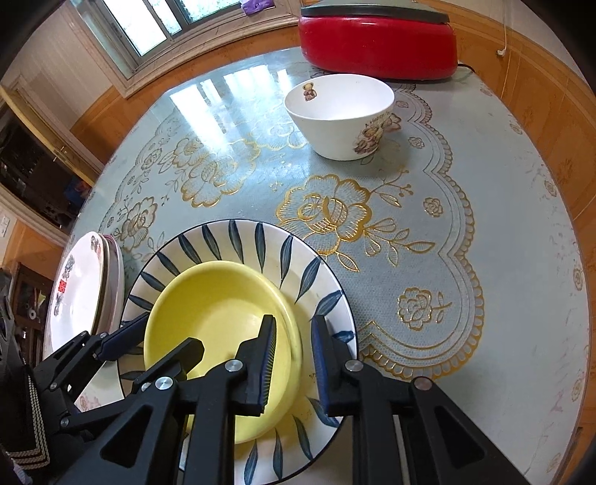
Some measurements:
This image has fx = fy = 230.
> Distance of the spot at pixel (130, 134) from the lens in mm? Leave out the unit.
480
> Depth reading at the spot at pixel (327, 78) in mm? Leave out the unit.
199
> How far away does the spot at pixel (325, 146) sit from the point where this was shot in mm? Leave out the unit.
200
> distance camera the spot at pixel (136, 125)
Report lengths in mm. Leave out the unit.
505
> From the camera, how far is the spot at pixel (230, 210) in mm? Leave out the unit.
232
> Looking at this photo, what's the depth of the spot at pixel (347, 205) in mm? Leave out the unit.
199
